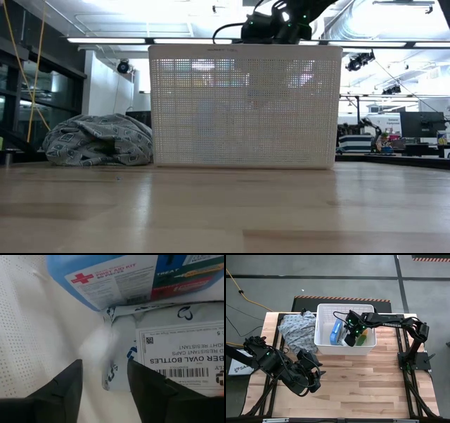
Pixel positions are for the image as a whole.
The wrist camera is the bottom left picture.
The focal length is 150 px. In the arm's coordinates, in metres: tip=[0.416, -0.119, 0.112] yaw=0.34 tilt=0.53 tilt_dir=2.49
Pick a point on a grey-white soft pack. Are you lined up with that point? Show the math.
Grey-white soft pack: at (183, 348)
Going straight down, the gripper lands at: (120, 359)
Offset right in the image ~ 0.066 m
Offset up in the image ~ 0.012 m
Image right, in the arm's axes = (cos(yaw), sin(yaw)) = (cos(0.34), sin(0.34)) = (0.943, 0.333)
Image up, in the arm's axes = (-sin(yaw), cos(yaw)) = (-0.333, 0.943)
Move = offset right * image right + offset up * image up = 0.066 * (0.943, 0.333) + 0.012 * (-0.333, 0.943) = (0.058, 0.033) m
New position = tip + move = (0.416, -0.119) + (0.058, 0.033) = (0.474, -0.086) m
Length of the move = sqrt(0.058**2 + 0.033**2) = 0.067 m
Lined up (within 0.02 m)? 0.067 >= 0.02, so no
